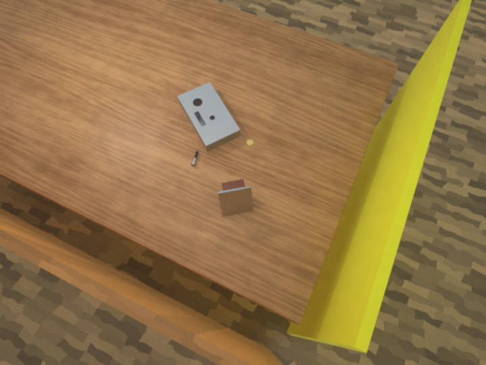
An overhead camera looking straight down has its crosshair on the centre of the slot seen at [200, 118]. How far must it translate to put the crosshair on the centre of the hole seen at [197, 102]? 5.8 centimeters
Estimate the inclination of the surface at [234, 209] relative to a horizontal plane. 67°
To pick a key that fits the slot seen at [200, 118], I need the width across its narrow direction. 1.4 centimeters
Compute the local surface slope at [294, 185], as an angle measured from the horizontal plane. 0°
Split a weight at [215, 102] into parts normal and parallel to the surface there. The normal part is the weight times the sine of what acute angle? 90°
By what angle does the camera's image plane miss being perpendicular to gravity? 23°
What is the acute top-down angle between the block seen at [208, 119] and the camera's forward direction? 28°
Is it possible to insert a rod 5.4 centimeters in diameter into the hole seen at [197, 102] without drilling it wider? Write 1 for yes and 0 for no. 0
